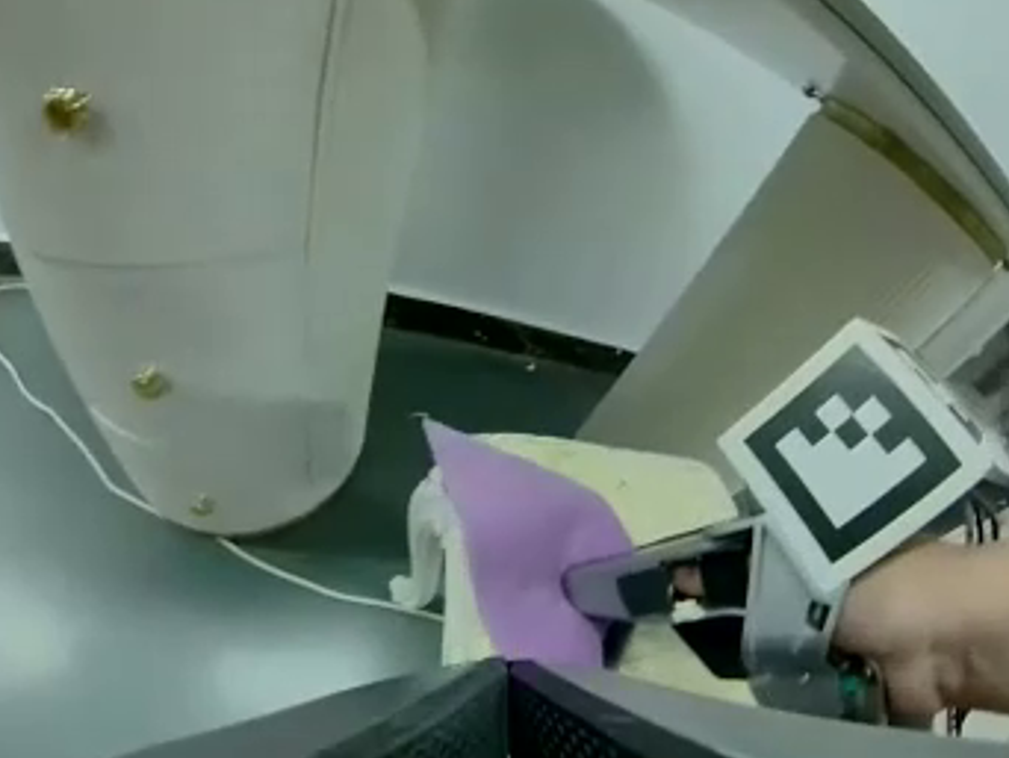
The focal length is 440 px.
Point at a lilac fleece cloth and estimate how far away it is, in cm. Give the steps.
Pixel: (532, 526)
Endpoints: (468, 556), (613, 514)
Apparent size = sqrt((613 - 468)^2 + (556 - 514)^2) = 151 px
Real size: about 8.5 cm
Depth = focal length * real size / apparent size = 440 * 8.5 / 151 = 24.8 cm
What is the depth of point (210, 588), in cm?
56.0
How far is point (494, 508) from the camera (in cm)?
23.3
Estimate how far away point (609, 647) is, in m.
0.243
